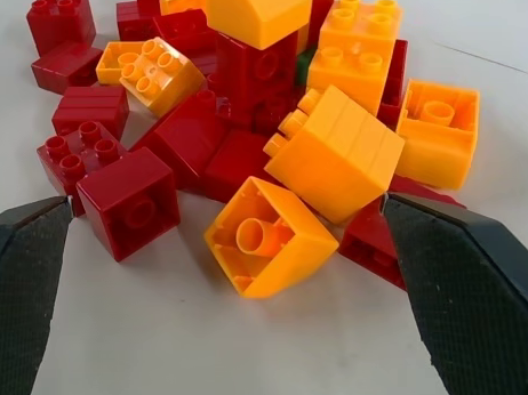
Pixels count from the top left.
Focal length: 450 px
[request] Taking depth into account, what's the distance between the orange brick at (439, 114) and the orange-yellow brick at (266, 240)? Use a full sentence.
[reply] In the real scene, the orange brick at (439, 114) and the orange-yellow brick at (266, 240) are separated by 4.2 inches, point to point.
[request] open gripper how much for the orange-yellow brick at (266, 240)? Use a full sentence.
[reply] A grasp on the orange-yellow brick at (266, 240) requires a jaw opening of about 1.4 inches.
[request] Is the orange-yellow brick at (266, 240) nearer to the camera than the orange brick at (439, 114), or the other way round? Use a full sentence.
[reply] Between the orange brick at (439, 114) and the orange-yellow brick at (266, 240), the one closer to the camera is the orange-yellow brick.
